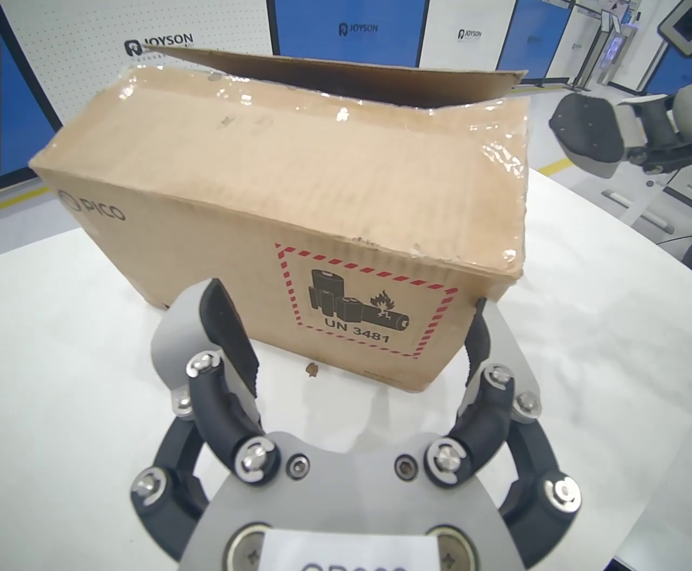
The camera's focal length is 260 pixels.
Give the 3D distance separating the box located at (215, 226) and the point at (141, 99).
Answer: 13 cm
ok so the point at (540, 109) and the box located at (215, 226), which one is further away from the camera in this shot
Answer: the point at (540, 109)
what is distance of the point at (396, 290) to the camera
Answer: 14 cm
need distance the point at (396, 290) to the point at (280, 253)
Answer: 7 cm
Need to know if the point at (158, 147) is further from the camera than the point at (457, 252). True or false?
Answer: true
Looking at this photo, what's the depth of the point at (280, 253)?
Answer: 14 cm
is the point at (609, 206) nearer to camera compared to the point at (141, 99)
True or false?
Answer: false
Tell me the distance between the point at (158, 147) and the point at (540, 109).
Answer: 403 cm
